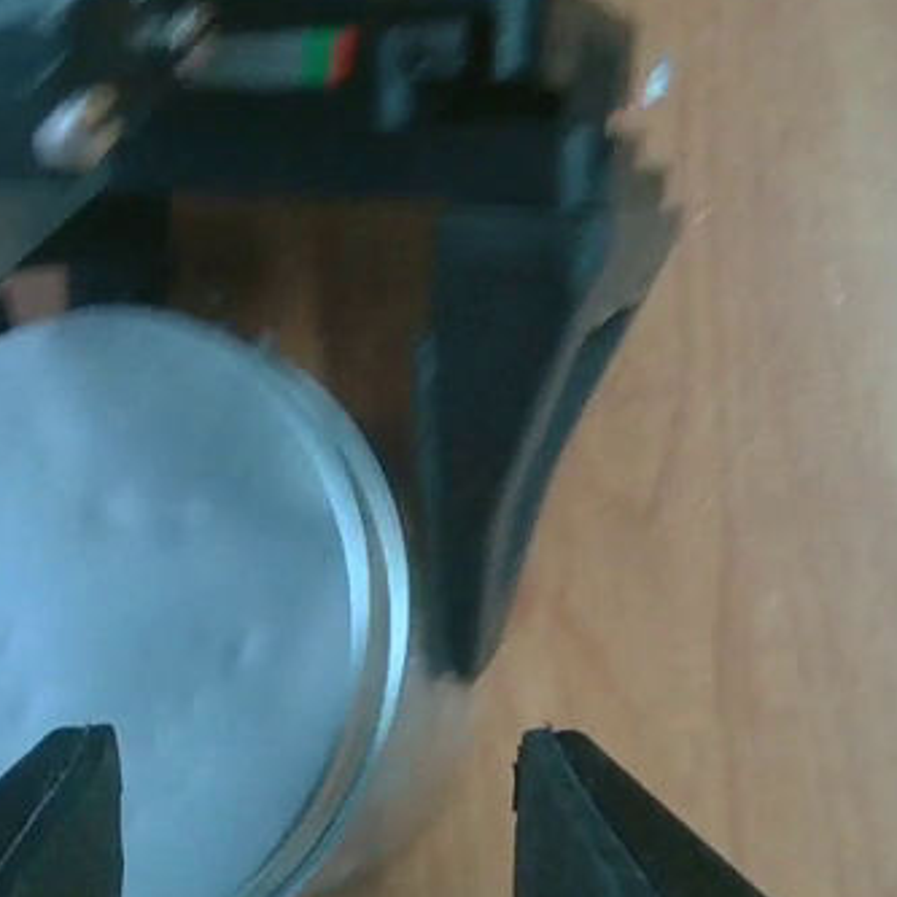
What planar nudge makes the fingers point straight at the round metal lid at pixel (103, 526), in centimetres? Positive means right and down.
[-2.7, -0.3]
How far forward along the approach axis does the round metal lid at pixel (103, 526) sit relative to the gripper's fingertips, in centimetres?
4.2
